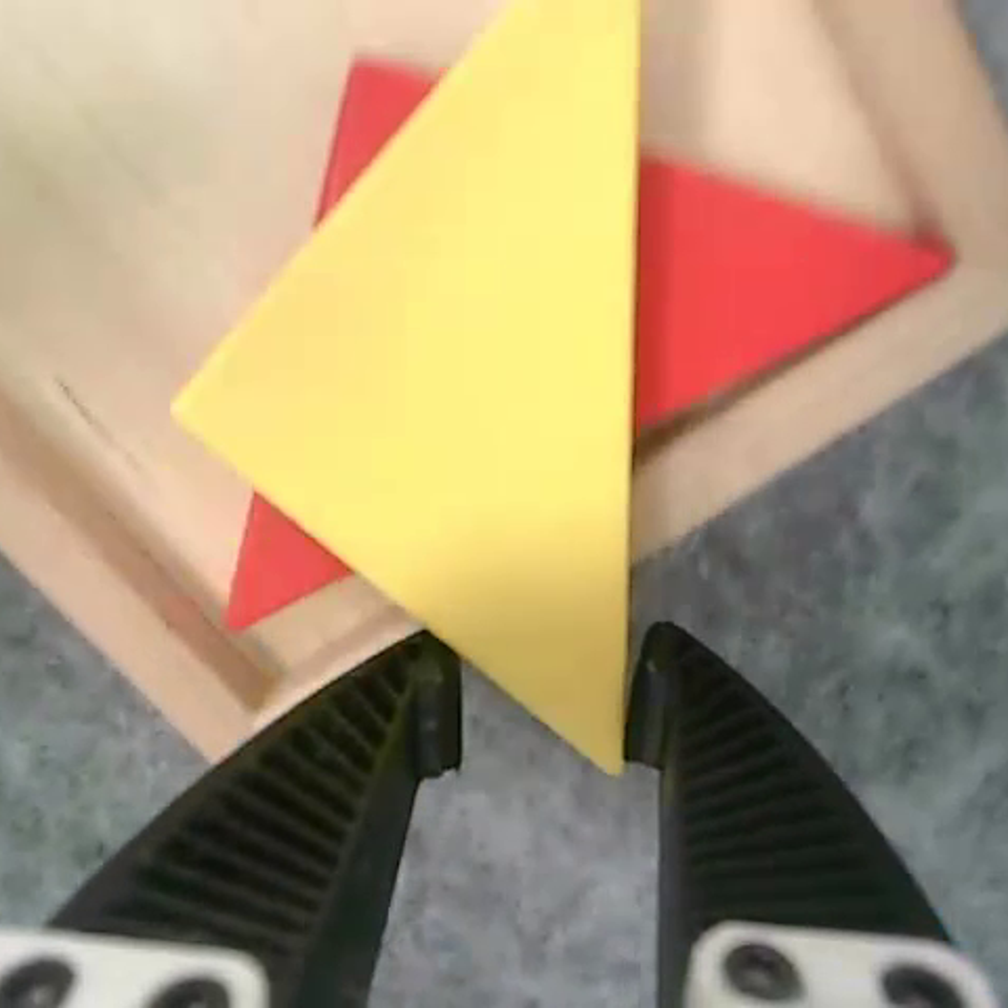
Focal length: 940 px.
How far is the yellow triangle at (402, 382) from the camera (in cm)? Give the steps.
True size ≈ 5.2 cm
Opposite edges: (192, 379), (633, 387)
Apparent size = sqrt((633 - 192)^2 + (387 - 379)^2) = 441 px
Distance = focal length * true size / apparent size = 940 * 5.2 / 441 = 11.1 cm
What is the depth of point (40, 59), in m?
0.109
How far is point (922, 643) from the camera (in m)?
0.135
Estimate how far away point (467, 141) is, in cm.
10.3
